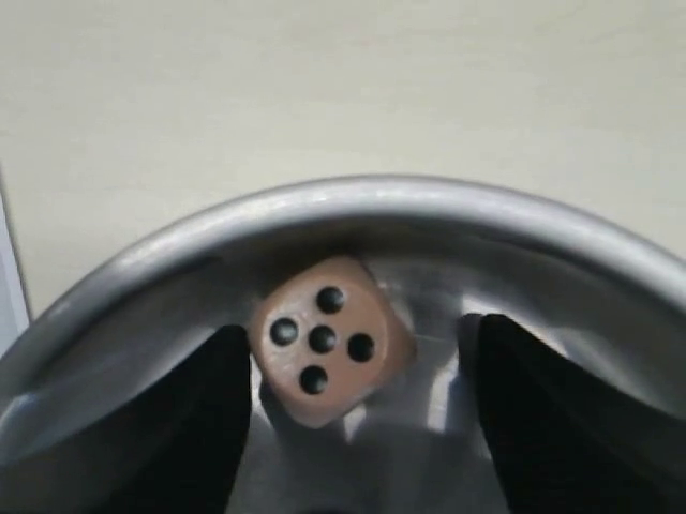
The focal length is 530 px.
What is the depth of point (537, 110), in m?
0.141
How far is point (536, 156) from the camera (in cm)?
13.9
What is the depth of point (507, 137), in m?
0.141
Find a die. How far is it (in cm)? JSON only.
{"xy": [329, 339], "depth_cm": 10.8}
